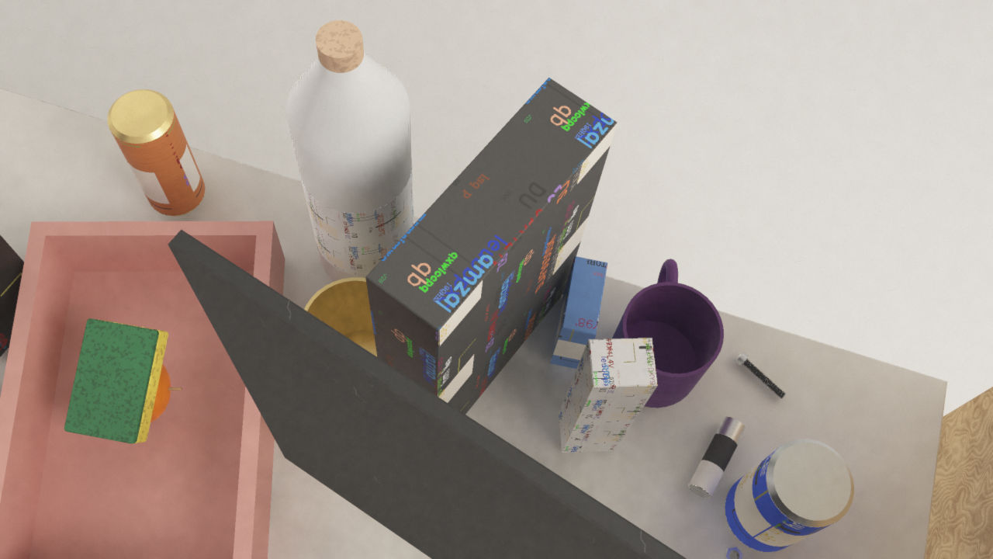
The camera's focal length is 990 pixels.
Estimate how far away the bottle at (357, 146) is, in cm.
71.7
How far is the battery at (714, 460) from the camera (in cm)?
88.3
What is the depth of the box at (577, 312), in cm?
78.7
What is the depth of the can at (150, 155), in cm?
81.4
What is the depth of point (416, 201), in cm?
168.1
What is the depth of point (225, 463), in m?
0.830
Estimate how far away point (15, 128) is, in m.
0.952
